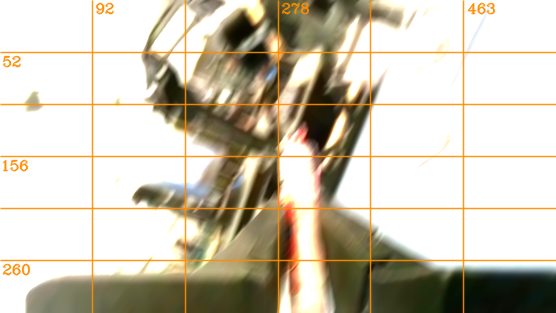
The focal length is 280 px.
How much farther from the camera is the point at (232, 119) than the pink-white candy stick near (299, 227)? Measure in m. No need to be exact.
0.5 metres
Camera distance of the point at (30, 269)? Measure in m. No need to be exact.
3.5 metres
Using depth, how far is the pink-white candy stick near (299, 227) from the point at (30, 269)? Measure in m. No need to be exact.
4.8 metres
